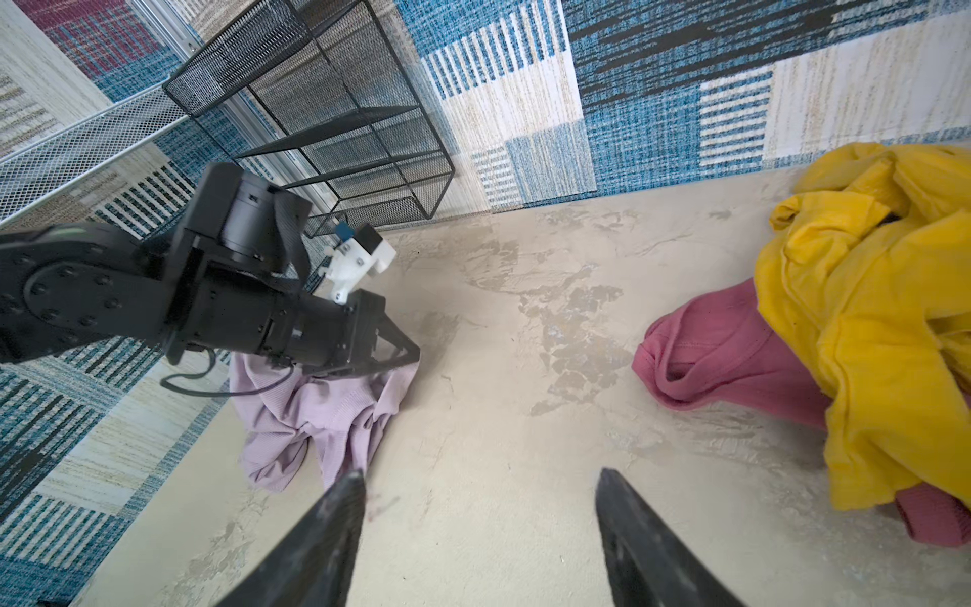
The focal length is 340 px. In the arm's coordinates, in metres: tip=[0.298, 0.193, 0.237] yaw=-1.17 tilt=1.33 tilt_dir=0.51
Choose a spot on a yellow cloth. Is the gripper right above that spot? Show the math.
Yellow cloth: pixel (867, 314)
Where the gripper would land: below the picture
Gap right in the picture ≈ 0.174 m
Gap up in the picture ≈ 0.087 m
Picture right, in the arm's axes = (cos(yaw), sin(yaw)) = (cos(-1.17), sin(-1.17)) = (0.390, -0.921)
Picture up, in the arm's axes = (-sin(yaw), cos(yaw)) = (0.921, 0.390)
Move = gap right * picture right + gap up * picture up = 0.174 * (0.390, -0.921) + 0.087 * (0.921, 0.390) = (0.148, -0.126) m
Goal = tip + move = (0.298, 0.193) + (0.148, -0.126) = (0.446, 0.067) m
Distance to move = sqrt(0.148^2 + (-0.126)^2) = 0.194 m
Lined up (within 0.02 m)? 0.194 >= 0.02, so no
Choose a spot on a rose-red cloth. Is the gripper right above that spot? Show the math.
Rose-red cloth: pixel (725, 356)
Where the gripper would land: below the picture
Gap right in the picture ≈ 0.138 m
Gap up in the picture ≈ 0.140 m
Picture right, in the arm's axes = (cos(yaw), sin(yaw)) = (cos(-1.17), sin(-1.17)) = (0.390, -0.921)
Picture up, in the arm's axes = (-sin(yaw), cos(yaw)) = (0.921, 0.390)
Move = gap right * picture right + gap up * picture up = 0.138 * (0.390, -0.921) + 0.140 * (0.921, 0.390) = (0.183, -0.072) m
Goal = tip + move = (0.298, 0.193) + (0.183, -0.072) = (0.481, 0.121) m
Distance to move = sqrt(0.183^2 + (-0.072)^2) = 0.197 m
Lined up (within 0.02 m)? 0.197 >= 0.02, so no
